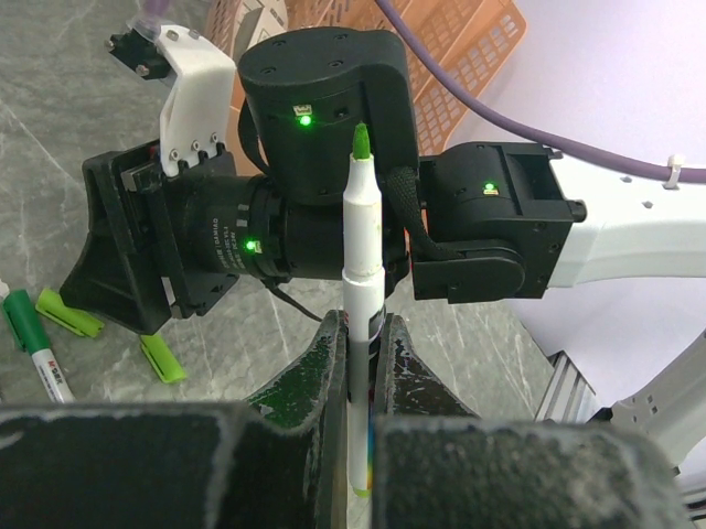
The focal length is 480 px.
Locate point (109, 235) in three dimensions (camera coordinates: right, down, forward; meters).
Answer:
(-0.128, -0.015, 0.262)

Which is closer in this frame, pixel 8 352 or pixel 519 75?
pixel 8 352

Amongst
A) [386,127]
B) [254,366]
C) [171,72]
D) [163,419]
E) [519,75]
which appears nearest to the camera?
[163,419]

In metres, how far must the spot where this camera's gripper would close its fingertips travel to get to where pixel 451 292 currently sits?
0.093

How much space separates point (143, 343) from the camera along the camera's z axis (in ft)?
1.129

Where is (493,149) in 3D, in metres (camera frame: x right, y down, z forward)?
(0.076, -0.062, 0.250)

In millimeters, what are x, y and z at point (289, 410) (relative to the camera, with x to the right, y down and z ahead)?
(-10, 23, 75)

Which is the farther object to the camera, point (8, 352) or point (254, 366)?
point (254, 366)

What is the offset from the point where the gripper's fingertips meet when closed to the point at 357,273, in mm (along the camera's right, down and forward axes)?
(-5, -16, -37)

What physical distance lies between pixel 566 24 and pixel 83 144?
63.2 centimetres

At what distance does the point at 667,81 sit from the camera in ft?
1.993

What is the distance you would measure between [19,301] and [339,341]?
0.274 meters

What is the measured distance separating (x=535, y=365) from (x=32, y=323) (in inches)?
25.08

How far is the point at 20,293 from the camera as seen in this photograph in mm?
306

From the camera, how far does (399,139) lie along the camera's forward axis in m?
0.201

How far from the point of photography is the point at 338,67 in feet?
0.601

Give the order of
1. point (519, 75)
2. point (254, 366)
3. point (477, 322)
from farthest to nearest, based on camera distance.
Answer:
point (519, 75) > point (477, 322) > point (254, 366)

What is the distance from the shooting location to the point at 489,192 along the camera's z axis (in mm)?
228

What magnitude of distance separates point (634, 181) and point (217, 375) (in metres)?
0.310

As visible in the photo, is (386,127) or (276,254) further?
(276,254)

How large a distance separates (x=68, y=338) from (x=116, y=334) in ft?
0.094

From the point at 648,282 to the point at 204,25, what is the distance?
72.3cm

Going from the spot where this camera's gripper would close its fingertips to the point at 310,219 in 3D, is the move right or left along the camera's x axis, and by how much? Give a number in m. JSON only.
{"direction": "left", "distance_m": 0.027}

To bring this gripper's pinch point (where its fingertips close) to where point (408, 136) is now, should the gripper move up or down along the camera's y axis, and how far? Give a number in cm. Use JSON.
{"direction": "up", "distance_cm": 7.3}

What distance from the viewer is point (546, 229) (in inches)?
8.52

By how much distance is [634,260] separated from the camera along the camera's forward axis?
0.231 m

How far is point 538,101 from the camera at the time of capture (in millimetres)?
705
